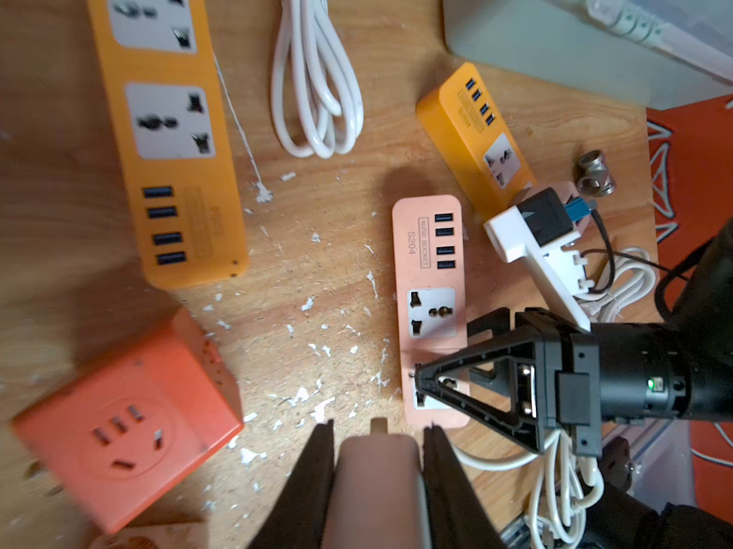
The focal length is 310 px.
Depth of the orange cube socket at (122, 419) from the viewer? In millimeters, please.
about 130mm
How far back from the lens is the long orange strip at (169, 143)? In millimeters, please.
about 154mm
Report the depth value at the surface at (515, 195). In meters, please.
about 0.267m
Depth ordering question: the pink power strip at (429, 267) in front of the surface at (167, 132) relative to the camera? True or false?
false
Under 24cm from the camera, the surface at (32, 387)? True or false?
true
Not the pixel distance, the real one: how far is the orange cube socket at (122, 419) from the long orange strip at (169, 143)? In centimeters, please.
about 11.9cm
